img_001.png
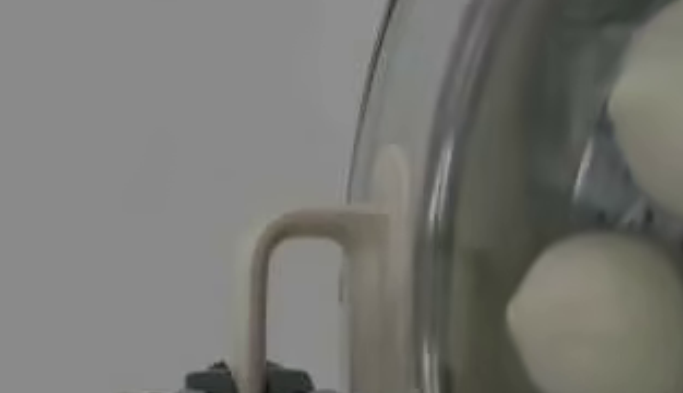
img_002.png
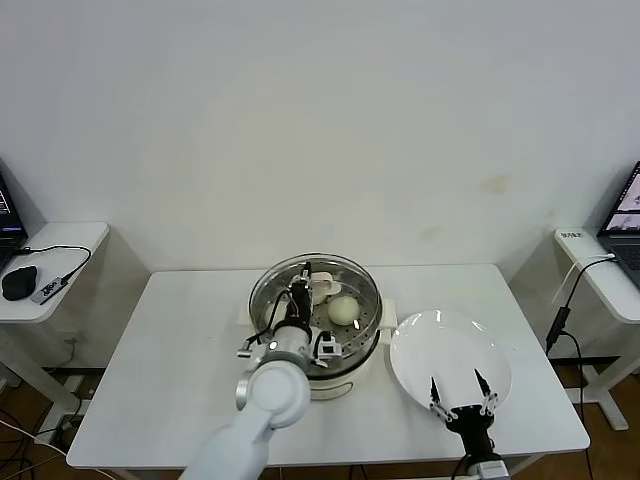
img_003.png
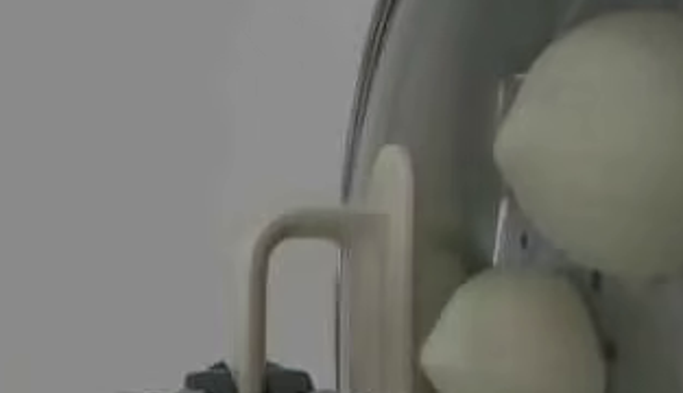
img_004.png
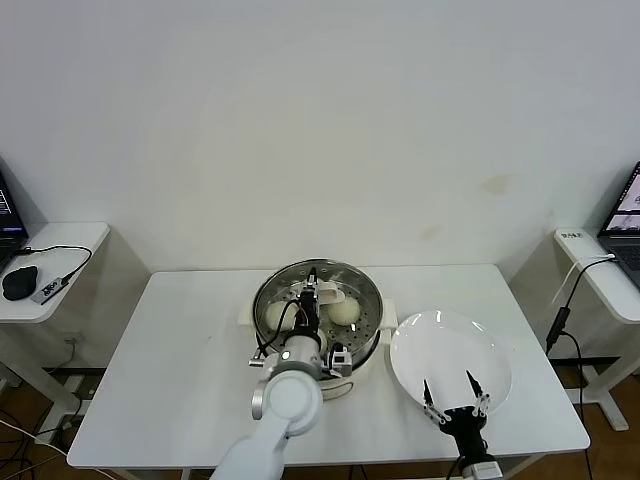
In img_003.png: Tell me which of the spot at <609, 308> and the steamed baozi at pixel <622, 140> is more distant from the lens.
The spot at <609, 308>.
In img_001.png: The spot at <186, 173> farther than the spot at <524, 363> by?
211mm.
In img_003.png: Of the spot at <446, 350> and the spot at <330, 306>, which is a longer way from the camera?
The spot at <330, 306>.
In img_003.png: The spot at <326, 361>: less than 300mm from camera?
No.
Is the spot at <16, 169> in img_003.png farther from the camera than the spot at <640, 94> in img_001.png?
Yes.
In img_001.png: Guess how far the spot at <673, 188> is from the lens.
249mm.
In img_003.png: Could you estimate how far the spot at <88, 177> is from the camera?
496mm.
